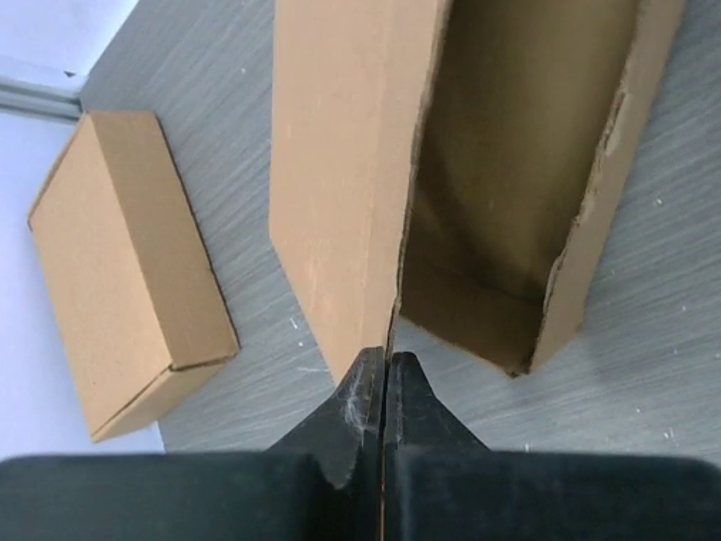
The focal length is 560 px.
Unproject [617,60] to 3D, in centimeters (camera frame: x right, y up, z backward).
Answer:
(12.2, 10.0, -26.1)

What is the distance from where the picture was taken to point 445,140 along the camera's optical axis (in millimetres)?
322

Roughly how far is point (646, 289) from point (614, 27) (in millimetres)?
126

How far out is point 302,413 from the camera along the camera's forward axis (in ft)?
1.432

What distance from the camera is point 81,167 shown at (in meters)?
0.534

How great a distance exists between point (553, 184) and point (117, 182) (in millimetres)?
379

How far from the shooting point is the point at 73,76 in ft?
2.259

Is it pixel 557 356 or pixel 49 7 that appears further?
pixel 49 7

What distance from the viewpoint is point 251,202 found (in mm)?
470

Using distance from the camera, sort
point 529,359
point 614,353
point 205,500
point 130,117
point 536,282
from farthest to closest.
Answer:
point 130,117
point 536,282
point 614,353
point 529,359
point 205,500

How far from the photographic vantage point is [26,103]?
67.5 cm

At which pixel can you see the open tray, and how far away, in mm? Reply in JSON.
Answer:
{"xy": [529, 163], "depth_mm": 294}

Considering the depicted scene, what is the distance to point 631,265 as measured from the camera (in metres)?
0.274

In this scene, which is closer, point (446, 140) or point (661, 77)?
point (661, 77)

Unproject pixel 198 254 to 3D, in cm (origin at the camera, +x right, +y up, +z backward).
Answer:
(-14.3, 1.4, -50.6)

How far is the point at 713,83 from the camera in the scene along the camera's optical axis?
249 millimetres

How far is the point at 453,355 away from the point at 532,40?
0.182 meters

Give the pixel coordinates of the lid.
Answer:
[351, 134]

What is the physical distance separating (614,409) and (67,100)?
70.5cm
